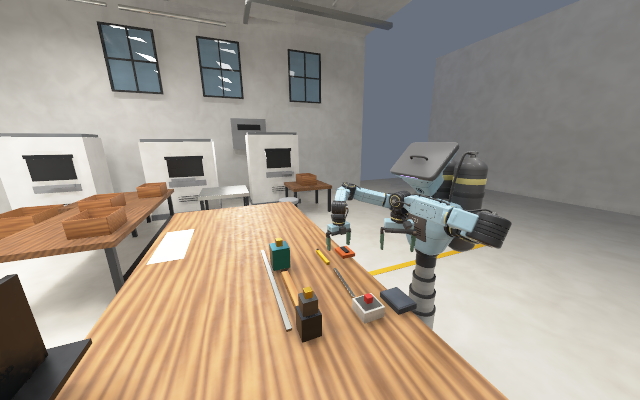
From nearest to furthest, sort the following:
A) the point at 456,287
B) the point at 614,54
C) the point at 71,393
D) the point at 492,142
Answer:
the point at 71,393
the point at 456,287
the point at 614,54
the point at 492,142

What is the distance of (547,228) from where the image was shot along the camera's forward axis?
4.136 m

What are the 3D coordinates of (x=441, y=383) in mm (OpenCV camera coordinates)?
(371, 560, 688)

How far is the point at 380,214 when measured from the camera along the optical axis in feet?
16.463

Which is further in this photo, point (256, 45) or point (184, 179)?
point (256, 45)

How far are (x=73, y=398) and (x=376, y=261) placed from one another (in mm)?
2824

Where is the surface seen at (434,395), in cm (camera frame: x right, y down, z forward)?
(33.3, 56.8, 65.6)

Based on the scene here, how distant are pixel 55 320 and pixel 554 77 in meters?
10.098

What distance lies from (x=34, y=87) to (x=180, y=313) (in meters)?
6.880

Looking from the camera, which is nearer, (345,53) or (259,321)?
(259,321)

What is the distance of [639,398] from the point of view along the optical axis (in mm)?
1408

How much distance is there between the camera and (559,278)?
263.7 centimetres

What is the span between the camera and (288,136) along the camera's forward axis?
550.9 cm

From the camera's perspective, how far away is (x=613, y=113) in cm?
493.6

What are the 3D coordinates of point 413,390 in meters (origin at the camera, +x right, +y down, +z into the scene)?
(0.277, 0.565, 0.669)

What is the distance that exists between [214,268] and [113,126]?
5986 mm

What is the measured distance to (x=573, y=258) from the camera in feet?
10.105

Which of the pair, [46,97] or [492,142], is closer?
[46,97]

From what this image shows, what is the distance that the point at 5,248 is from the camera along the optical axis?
190.6 centimetres

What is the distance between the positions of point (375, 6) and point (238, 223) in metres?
6.048

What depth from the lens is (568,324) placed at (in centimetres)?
197.8

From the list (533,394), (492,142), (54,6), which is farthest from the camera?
(492,142)

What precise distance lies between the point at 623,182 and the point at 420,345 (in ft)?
24.637
